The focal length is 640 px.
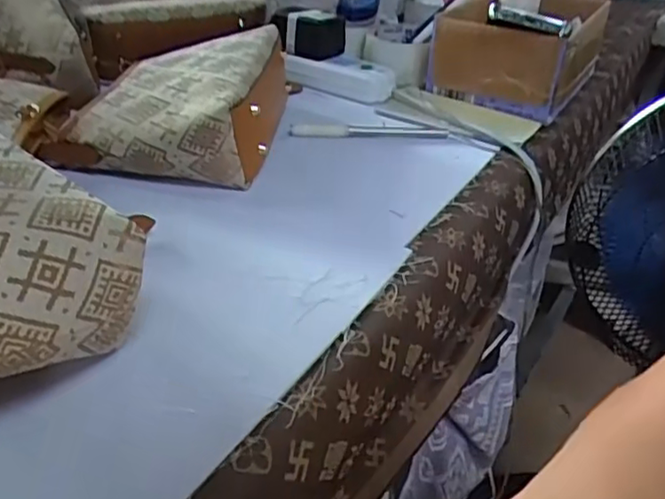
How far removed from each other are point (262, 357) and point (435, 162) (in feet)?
0.962

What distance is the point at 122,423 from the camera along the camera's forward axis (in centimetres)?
32.0

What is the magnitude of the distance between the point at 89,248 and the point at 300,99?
41.8cm

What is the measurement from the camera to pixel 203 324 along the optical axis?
375 mm

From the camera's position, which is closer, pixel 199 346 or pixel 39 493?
pixel 39 493

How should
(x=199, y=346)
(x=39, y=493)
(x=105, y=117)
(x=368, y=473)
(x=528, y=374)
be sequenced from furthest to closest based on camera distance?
(x=528, y=374)
(x=105, y=117)
(x=368, y=473)
(x=199, y=346)
(x=39, y=493)

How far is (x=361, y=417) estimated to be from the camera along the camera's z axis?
0.371 meters

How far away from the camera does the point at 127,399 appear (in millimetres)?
333

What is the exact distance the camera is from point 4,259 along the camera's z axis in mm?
280

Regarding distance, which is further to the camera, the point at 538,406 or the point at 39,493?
the point at 538,406

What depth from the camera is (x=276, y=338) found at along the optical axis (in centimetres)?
36.6

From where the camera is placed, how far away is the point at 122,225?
1.061 feet

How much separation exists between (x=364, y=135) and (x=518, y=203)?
0.515 ft

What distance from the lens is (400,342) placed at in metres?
0.398

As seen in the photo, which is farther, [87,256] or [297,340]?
[297,340]

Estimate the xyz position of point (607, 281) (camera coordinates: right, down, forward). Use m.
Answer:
(0.261, 0.031, 0.607)

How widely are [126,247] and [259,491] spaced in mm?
135

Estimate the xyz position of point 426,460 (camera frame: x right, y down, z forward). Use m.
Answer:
(0.078, 0.175, 0.531)

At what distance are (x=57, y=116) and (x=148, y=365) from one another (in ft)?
0.959

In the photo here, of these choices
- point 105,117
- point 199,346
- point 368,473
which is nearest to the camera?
point 199,346

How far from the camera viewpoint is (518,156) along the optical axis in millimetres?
578

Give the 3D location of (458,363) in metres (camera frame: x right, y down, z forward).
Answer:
(0.098, 0.088, 0.496)

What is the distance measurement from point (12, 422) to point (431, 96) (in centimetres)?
50.1
